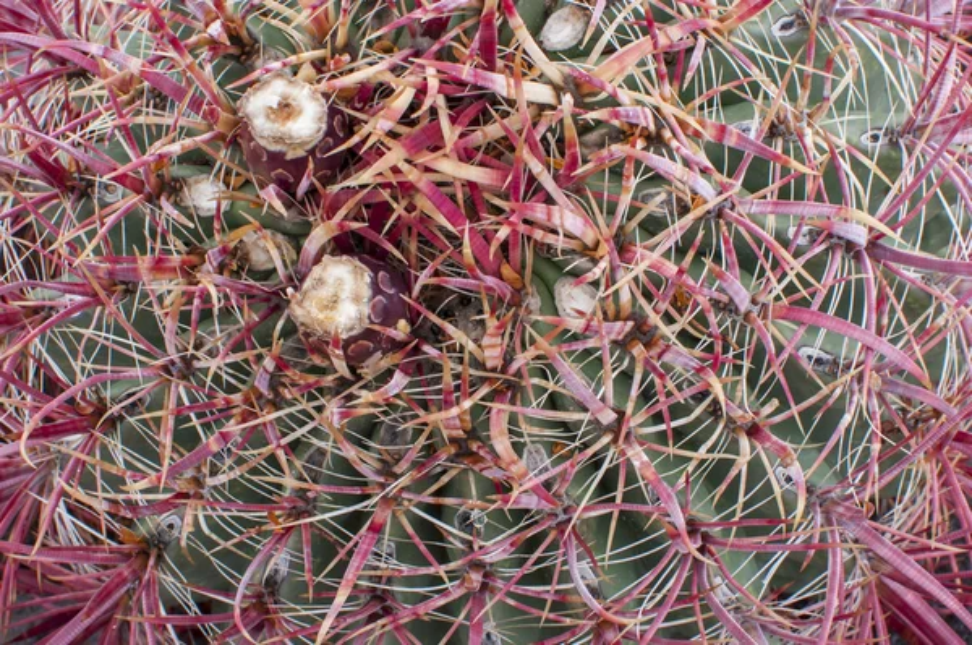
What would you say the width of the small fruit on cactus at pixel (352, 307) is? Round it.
approximately 3 cm
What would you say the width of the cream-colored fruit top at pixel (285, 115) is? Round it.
approximately 2 cm
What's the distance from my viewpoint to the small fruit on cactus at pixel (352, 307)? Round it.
approximately 36 cm
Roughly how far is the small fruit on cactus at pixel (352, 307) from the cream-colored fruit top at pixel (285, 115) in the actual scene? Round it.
approximately 5 cm
